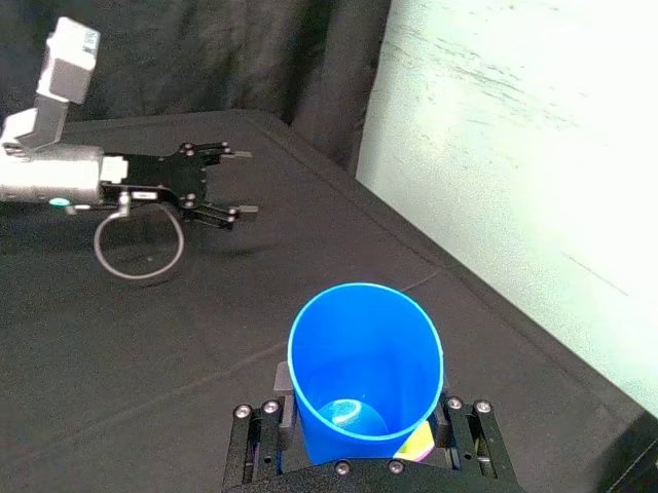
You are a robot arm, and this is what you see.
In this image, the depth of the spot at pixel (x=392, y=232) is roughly 584 millimeters.
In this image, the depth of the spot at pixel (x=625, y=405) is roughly 403 millimeters.
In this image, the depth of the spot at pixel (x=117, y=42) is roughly 670 millimeters.
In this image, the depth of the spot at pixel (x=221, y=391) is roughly 354 millimeters.
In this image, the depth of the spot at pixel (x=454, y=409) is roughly 156 millimeters.
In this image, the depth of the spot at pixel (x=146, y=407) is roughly 334 millimeters.
